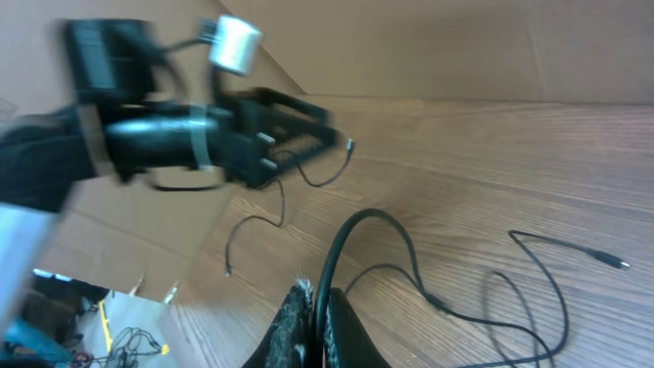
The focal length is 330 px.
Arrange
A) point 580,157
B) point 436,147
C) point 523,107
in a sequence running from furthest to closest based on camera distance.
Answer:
point 436,147, point 523,107, point 580,157

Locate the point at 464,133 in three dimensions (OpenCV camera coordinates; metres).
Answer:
(0.263, -0.092, 0.619)

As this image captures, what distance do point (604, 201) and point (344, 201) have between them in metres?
0.434

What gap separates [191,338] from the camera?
0.813 m

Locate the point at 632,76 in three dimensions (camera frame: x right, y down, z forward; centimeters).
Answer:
(40.7, -14.0, 43.5)

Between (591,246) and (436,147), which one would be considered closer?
(591,246)

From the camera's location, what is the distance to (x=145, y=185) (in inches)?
34.06

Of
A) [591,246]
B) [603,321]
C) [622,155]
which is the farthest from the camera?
[622,155]

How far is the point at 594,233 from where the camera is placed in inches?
16.61

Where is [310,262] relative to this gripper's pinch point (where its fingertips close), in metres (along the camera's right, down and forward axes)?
(-0.029, 0.132, 0.601)

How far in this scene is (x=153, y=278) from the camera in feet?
3.047

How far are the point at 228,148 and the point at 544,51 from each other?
470 mm

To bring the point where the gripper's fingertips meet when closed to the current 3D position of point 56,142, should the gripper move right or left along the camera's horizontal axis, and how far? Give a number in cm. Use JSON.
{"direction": "left", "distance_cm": 19.8}

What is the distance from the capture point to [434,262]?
53.2cm

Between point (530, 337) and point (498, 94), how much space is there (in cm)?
40.2

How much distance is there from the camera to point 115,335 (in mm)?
2747

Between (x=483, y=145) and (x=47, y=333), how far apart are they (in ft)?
13.923

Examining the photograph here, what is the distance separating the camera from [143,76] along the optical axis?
272 mm

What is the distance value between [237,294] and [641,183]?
760 millimetres

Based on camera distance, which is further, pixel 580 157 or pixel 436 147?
pixel 436 147

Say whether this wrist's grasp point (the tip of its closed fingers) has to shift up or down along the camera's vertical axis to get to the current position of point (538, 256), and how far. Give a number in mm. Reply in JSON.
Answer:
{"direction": "down", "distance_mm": 66}

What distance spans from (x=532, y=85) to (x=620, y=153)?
6.33 inches

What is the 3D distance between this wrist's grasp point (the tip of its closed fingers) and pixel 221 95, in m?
0.230

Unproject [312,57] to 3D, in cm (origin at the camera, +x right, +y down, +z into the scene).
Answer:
(-3.0, -31.3, 83.1)

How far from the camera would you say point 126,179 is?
0.998 ft

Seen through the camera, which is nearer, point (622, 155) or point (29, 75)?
point (622, 155)

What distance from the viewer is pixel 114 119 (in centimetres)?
27.9
